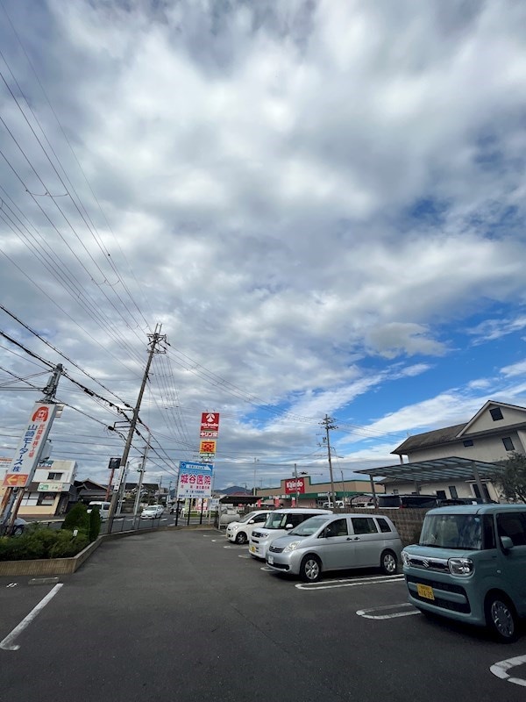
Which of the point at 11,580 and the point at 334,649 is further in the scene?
the point at 11,580

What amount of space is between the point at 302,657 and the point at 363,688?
2.96 feet

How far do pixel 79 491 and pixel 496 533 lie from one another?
185 ft

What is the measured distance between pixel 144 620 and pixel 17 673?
2062 mm

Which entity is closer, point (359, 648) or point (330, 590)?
point (359, 648)

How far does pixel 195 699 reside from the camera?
319cm

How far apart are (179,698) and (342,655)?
208 cm

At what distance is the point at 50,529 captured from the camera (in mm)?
10844

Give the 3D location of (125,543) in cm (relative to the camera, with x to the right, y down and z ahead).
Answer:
(-667, 935, 1611)

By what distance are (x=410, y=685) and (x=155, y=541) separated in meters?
16.6

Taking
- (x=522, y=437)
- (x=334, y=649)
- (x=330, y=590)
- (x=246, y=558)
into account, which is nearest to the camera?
(x=334, y=649)

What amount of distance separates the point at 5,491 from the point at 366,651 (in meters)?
12.6

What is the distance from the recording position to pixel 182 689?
3375mm

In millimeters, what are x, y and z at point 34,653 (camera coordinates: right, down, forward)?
(-2837, 3752, 4117)

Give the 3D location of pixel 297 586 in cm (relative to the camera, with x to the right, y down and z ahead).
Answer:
(81, 551, 776)

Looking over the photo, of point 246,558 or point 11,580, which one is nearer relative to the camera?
point 11,580

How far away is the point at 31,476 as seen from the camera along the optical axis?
11883mm

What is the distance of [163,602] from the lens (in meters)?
6.43

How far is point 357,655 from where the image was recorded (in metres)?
4.14

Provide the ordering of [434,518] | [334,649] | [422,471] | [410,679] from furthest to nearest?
1. [422,471]
2. [434,518]
3. [334,649]
4. [410,679]

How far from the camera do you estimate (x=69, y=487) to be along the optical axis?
4306 centimetres

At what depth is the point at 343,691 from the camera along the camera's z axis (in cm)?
334

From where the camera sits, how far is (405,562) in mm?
5770
